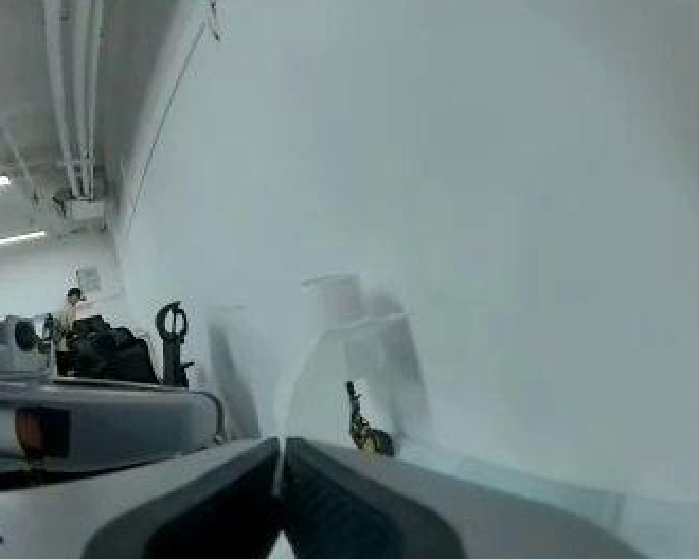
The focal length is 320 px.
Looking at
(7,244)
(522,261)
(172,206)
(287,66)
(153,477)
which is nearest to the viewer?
(153,477)

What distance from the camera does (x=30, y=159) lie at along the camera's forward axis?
95.93 inches

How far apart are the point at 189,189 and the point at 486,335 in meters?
1.359

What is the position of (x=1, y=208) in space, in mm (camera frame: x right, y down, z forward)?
(-4757, -1019, 2781)

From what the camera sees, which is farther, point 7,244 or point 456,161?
point 7,244

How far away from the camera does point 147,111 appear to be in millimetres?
1605

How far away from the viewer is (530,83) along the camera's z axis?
14.66 inches

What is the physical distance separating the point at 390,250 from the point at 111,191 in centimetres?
421.5

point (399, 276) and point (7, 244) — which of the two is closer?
point (399, 276)

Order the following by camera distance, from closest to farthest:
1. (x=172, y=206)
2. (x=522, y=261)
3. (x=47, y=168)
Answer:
(x=522, y=261) → (x=172, y=206) → (x=47, y=168)

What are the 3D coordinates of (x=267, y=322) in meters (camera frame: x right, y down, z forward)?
(-0.269, 0.147, 1.034)

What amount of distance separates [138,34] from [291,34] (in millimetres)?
1791

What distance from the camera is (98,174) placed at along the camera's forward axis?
3321 mm

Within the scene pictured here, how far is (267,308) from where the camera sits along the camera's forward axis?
3.322 ft

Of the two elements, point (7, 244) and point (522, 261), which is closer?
point (522, 261)

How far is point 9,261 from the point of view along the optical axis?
333.4 centimetres

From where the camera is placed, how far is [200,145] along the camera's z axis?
3.770ft

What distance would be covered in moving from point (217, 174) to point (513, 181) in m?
1.015

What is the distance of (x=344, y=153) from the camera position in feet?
2.106

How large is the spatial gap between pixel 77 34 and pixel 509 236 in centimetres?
218.3

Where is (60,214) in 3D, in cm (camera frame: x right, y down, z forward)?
(-419.9, -97.9, 347.5)

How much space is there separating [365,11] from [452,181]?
37.0 cm

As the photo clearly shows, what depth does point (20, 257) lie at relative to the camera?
3463 millimetres
